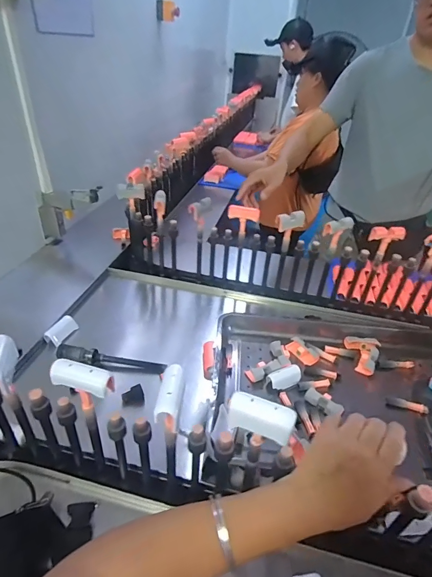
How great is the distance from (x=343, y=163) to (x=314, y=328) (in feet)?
2.328

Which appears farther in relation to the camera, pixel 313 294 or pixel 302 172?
pixel 302 172

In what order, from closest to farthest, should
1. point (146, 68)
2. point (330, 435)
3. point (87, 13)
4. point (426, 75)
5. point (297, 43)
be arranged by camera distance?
point (330, 435) → point (426, 75) → point (87, 13) → point (146, 68) → point (297, 43)

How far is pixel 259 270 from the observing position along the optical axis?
100.7cm

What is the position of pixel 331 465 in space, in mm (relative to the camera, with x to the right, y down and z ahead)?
(116, 177, 354)

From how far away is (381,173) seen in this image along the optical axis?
3.827ft

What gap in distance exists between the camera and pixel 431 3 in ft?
3.047

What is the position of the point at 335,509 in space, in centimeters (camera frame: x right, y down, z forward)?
(11.4, 21.1, 33.9)

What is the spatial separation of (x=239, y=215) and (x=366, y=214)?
0.561 meters

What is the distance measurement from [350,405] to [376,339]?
197 millimetres

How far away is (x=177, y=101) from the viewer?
236.0 centimetres

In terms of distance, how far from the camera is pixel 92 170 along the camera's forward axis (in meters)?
1.446

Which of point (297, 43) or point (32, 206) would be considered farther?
point (297, 43)

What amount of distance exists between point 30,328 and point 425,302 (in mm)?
1223

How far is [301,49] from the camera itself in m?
2.278

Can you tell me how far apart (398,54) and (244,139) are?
1.539m

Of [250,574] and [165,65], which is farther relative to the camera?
[165,65]

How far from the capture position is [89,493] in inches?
22.19

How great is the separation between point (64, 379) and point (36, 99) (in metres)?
1.030

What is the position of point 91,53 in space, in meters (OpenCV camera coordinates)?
(-0.546, -1.035, 1.557)

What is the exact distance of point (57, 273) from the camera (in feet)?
4.218

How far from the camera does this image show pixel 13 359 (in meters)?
0.493

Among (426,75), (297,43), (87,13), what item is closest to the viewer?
(426,75)
